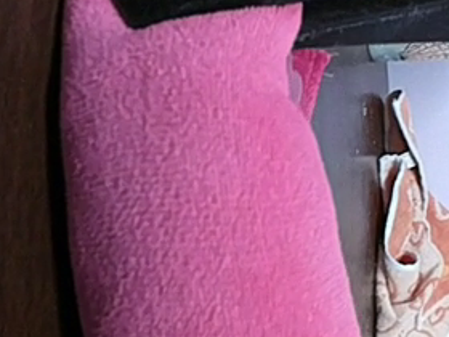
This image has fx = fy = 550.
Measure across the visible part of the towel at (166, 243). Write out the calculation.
Real span ≈ 5.2 cm
Endpoints: (73, 258), (336, 218)
Span in pixels = sqrt((336 - 73)^2 + (258 - 218)^2) = 266 px
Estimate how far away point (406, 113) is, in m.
0.500
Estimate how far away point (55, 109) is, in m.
0.118
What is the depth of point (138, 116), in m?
0.099
